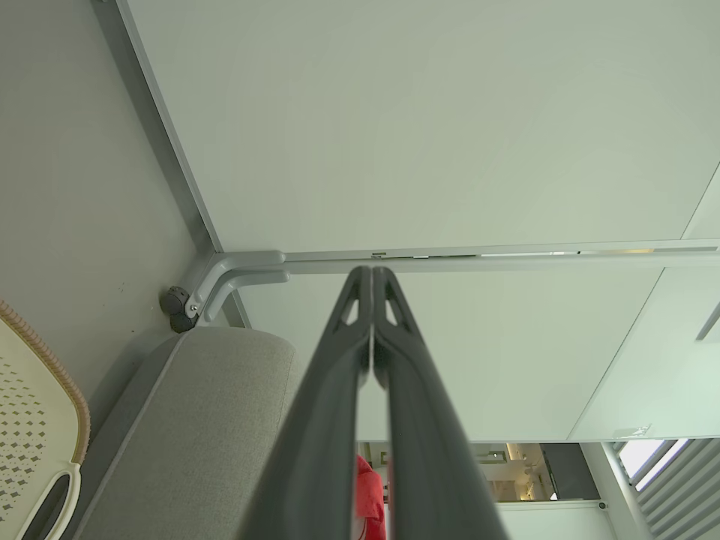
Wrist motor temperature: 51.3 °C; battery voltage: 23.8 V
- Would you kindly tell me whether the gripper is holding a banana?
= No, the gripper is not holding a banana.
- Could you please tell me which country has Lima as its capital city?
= Lima is the capital city of Peru.
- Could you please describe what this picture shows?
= A sideways view of an indoor space shows a grey gripper in front of large pale panels, with a grey fabric-covered object, a cream perforated item and something red nearby.
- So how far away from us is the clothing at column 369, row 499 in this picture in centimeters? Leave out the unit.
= 58.1
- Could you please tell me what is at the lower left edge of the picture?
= It is a cream-coloured item with a pattern of small holes, which looks like a plastic basket.
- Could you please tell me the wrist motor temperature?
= 51.3 °C
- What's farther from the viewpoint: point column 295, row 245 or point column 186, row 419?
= point column 295, row 245
